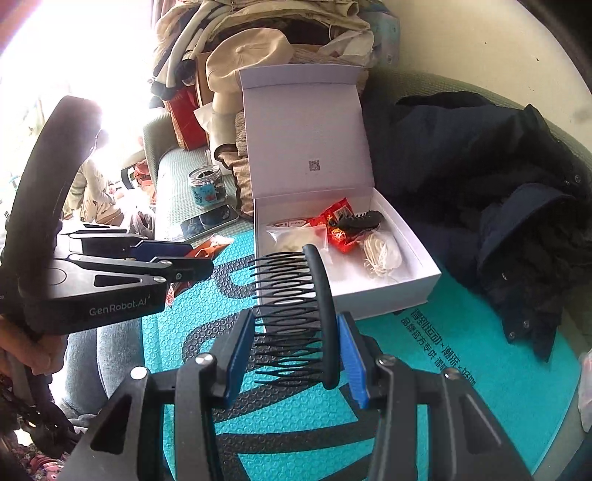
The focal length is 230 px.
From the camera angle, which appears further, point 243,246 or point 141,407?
point 243,246

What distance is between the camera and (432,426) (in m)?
0.051

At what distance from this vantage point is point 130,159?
0.972 metres

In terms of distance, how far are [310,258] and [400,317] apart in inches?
7.80

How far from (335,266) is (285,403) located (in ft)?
0.663

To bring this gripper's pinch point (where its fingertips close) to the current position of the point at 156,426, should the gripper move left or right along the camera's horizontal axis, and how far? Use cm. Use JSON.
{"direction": "left", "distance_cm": 4.8}

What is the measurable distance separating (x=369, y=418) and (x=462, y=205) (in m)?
0.327

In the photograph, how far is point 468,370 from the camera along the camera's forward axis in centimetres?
19.7

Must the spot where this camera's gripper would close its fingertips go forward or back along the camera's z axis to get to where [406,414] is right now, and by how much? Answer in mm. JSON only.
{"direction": "back", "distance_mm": 81}

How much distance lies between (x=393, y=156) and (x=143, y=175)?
1.245m

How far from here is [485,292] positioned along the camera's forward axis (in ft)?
0.749

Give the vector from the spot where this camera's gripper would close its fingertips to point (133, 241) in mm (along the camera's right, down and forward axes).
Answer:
(-129, -48, 19)

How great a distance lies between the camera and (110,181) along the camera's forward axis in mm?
1248

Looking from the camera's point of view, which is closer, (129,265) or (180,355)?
(129,265)

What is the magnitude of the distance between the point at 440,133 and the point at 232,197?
442mm

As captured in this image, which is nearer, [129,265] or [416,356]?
[129,265]

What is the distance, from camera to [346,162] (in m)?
0.382

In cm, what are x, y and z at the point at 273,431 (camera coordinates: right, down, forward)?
(-2.1, 17.7, 17.8)

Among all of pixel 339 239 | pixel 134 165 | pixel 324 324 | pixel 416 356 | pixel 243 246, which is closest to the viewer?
pixel 324 324

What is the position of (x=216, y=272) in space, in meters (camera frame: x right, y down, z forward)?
(-0.120, 0.026, 0.335)

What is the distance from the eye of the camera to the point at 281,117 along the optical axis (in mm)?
359

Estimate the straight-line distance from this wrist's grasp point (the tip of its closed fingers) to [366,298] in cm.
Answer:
13.6

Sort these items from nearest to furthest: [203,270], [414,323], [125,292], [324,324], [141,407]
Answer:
[141,407] → [125,292] → [324,324] → [203,270] → [414,323]

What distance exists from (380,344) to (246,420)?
0.175 meters

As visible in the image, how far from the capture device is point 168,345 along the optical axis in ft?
0.786

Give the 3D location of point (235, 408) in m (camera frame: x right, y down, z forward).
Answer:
(-0.062, 0.161, 0.195)

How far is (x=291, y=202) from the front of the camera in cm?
39.5
